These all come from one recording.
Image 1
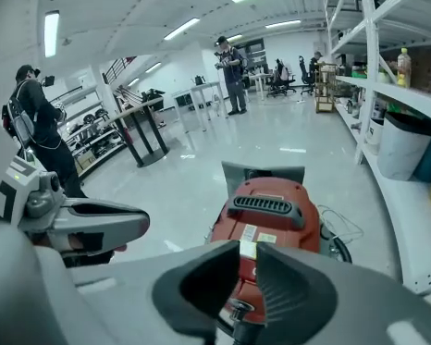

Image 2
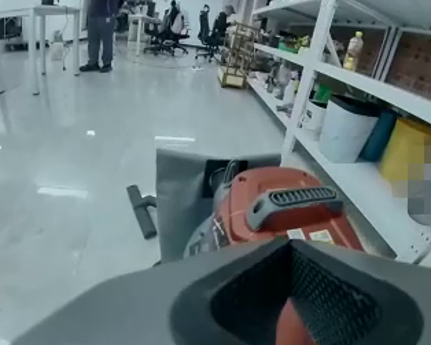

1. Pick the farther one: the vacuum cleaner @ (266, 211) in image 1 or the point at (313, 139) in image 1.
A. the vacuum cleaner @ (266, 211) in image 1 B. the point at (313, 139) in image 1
B.
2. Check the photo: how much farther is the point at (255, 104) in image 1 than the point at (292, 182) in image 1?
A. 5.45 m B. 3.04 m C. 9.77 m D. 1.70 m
B.
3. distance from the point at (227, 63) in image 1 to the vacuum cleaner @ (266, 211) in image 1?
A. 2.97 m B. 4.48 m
A.
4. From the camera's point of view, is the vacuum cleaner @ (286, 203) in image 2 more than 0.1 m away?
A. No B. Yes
B.
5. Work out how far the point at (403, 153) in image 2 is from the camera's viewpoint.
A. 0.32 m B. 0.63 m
B.
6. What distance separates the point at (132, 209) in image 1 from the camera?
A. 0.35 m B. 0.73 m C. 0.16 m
C.
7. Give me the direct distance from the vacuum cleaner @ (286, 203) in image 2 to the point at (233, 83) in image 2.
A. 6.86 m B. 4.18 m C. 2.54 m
C.
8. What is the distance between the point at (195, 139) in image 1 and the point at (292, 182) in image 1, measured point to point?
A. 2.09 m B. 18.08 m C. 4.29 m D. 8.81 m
A.
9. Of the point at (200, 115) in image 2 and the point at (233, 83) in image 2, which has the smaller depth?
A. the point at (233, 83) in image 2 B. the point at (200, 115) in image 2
B.
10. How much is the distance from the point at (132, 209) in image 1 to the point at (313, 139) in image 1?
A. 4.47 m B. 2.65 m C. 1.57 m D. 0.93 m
C.
